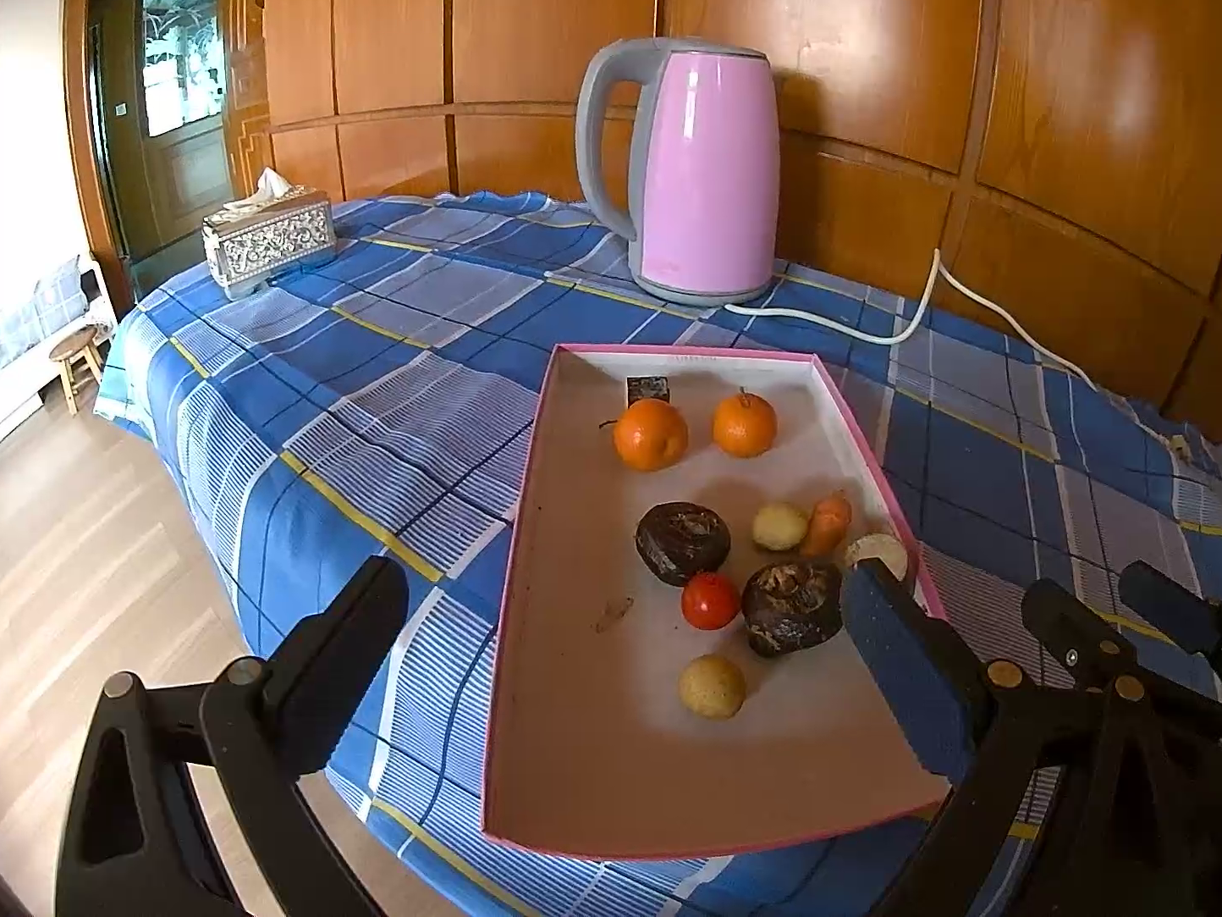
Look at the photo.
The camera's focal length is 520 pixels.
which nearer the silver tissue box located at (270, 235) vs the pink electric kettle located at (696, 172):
pink electric kettle
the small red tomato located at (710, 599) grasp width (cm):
2.5
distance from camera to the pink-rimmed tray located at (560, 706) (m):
0.184
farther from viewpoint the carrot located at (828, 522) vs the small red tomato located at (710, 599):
carrot
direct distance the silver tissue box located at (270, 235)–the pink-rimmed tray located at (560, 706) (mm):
610
